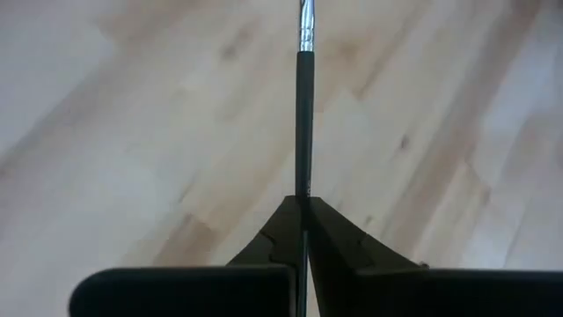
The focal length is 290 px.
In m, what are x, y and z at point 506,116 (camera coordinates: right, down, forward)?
(0.218, -0.044, 0.276)

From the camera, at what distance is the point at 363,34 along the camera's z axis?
0.239 metres

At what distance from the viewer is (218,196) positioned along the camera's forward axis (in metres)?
0.190

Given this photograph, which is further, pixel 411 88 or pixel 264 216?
pixel 411 88

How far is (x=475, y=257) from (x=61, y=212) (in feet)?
1.022

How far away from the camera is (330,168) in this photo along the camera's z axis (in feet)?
0.706

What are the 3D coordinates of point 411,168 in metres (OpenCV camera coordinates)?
(0.107, 0.006, 0.237)

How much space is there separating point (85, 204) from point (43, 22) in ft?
0.374

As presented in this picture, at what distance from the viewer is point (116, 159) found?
6.87 inches

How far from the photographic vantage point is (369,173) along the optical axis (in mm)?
225

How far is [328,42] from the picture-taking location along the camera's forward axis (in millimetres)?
228

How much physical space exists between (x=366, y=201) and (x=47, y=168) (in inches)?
8.30

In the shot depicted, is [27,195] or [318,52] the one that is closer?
[27,195]

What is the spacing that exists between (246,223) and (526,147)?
0.285 meters

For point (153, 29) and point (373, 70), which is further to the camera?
point (373, 70)

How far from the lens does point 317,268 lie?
86 millimetres

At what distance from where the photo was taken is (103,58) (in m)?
0.179
